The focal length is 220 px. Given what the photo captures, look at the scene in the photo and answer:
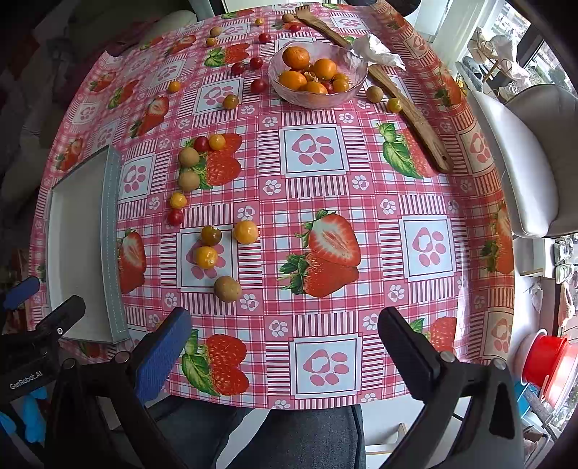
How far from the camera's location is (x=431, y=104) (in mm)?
232

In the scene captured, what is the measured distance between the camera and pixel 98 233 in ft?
0.835

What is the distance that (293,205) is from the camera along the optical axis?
0.235m

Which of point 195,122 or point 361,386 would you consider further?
point 195,122

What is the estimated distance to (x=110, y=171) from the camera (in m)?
0.241

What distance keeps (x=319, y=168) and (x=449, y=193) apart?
17.2 centimetres

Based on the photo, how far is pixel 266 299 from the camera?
225mm

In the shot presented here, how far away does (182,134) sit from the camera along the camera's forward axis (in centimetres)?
26.4

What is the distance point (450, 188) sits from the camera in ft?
0.718

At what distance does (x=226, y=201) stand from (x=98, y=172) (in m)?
0.270

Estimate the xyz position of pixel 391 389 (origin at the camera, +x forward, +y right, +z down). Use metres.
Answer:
(0.193, 0.123, 0.164)

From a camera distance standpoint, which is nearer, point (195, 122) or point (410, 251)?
point (410, 251)

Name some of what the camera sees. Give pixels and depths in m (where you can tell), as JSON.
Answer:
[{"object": "clear glass bowl", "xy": [318, 99]}, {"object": "brown kiwi-like berry", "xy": [227, 288], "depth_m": 0.207}]

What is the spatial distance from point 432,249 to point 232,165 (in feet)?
0.832

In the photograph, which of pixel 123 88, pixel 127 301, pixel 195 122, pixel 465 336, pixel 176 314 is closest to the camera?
pixel 176 314

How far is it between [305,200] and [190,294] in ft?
0.543

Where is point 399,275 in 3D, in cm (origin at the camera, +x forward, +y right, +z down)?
(21.5, 12.4, 3.1)

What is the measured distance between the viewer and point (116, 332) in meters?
0.210
